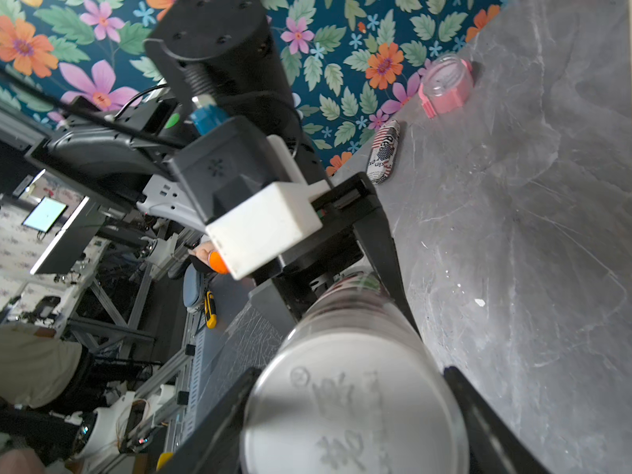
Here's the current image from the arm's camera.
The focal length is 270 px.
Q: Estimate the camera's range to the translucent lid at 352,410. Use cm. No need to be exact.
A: Looks like 7 centimeters.
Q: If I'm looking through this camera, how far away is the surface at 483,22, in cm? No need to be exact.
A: It's 61 centimeters away.
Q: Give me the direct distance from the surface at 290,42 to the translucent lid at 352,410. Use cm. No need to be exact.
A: About 69 centimeters, straight-line.
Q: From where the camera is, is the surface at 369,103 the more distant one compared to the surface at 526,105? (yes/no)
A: yes
